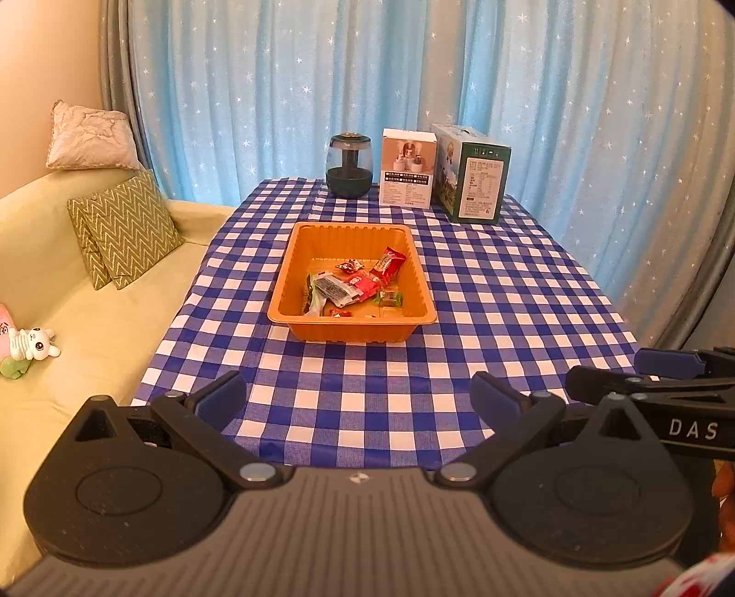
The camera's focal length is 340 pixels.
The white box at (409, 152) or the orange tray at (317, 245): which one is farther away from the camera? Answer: Farther: the white box
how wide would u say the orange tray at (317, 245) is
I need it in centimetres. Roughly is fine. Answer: Just about 22 cm.
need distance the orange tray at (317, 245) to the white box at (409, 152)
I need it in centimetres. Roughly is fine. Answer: Around 35 cm.
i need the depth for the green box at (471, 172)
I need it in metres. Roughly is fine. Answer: It's 0.73 m away.
